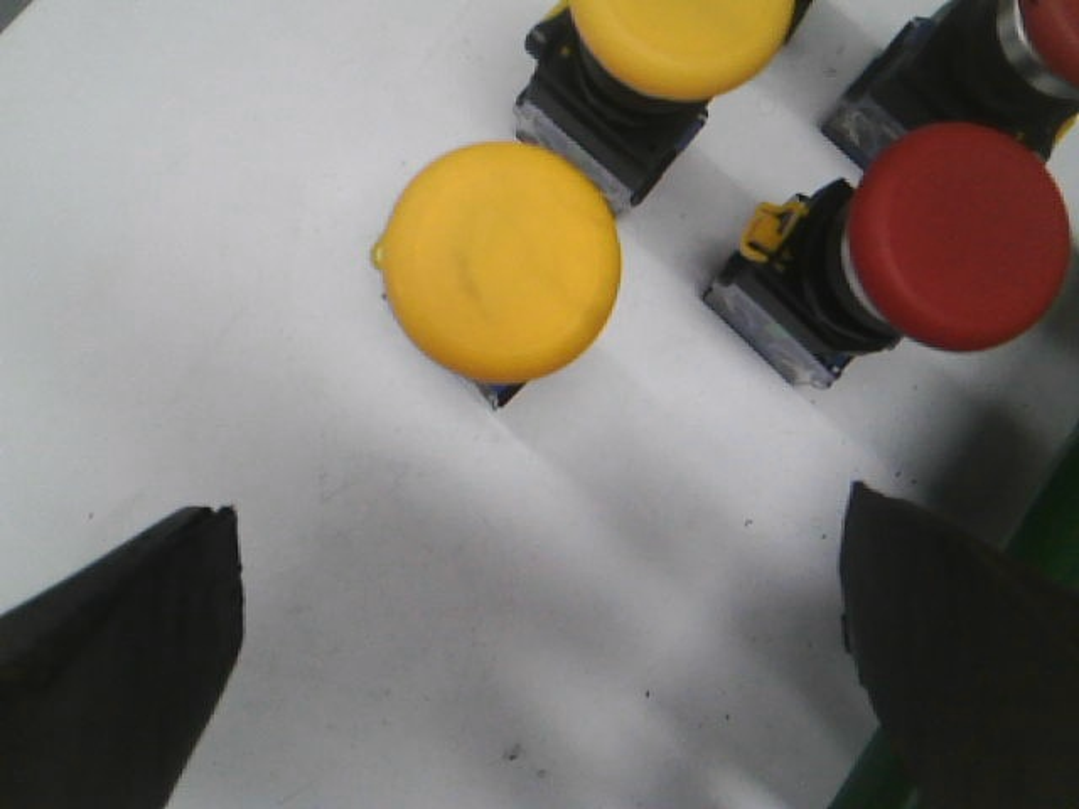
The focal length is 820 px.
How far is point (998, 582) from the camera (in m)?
0.076
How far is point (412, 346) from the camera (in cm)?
20.0
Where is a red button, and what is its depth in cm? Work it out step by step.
Location: (956, 228)
Edge pixels: (897, 143), (1023, 331)
Size in the image = √((1023 - 897)² + (331 - 143)²) = 226 px
Actual size ≈ 3.8 cm
Distance from the camera = focal length · actual size / size in the image = 820 · 3.8 / 226 = 13.8 cm
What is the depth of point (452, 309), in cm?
12.7
